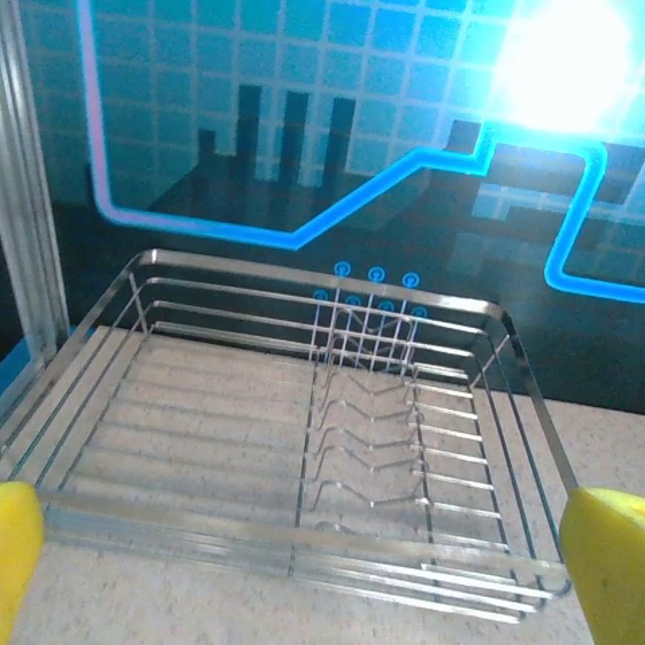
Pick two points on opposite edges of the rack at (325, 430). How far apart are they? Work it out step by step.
Physical size ≈ 30.1 cm
Edges: (254, 571), (309, 271)
Size in pixels = √((309 − 254)² + (571 − 271)²) = 305 px
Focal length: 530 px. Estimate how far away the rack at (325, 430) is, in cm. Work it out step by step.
Depth = focal length × physical size / size in pixels = 530 × 30.1 / 305 = 52.3 cm
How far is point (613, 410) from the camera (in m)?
0.611
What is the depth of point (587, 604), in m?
0.086
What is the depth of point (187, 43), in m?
0.456
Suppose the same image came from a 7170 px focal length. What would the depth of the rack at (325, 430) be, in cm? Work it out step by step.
Depth = focal length × physical size / size in pixels = 7170 × 30.1 / 305 = 707.6 cm
